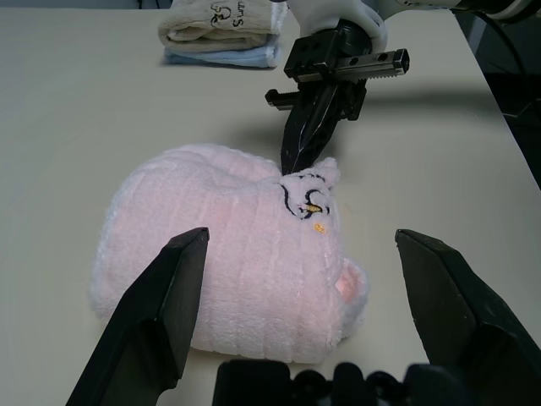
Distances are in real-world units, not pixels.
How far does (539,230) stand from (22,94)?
0.63 meters

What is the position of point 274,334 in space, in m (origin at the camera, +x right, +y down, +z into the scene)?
(0.002, 0.061, 0.160)

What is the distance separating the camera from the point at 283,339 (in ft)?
0.53

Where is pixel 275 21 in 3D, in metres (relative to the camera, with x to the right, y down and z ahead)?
(0.008, -0.255, 0.455)

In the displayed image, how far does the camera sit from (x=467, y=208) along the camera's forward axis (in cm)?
26.2

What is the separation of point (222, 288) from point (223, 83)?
1.211ft

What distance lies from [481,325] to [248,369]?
51 mm

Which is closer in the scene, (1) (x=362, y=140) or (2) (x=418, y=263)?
(2) (x=418, y=263)

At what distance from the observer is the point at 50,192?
30.8 cm

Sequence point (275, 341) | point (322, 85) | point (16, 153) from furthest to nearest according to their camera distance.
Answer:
1. point (16, 153)
2. point (322, 85)
3. point (275, 341)

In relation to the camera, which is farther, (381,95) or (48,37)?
(48,37)

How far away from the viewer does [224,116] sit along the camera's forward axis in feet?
1.28

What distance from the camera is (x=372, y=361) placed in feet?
0.60

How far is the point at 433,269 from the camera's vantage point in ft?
0.31

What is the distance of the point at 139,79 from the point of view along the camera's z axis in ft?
1.60

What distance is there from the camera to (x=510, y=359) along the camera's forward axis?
0.07 metres

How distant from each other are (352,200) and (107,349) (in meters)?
0.23

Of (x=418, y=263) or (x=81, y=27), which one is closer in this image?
(x=418, y=263)

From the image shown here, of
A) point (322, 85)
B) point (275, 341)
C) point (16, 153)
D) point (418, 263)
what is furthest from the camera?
point (16, 153)

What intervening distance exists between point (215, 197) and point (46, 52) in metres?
0.64

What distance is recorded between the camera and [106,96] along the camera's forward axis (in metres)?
0.46

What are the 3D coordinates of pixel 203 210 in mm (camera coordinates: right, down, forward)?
(-36, 2, 181)

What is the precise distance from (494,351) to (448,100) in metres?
0.39
